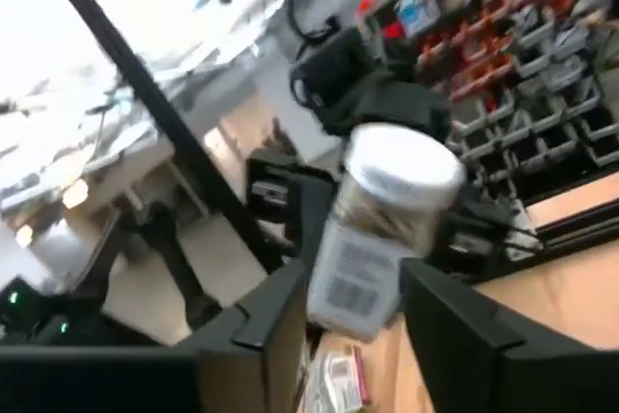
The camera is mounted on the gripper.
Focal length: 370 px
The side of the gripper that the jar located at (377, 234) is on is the right.
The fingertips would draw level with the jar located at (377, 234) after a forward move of 48 mm.
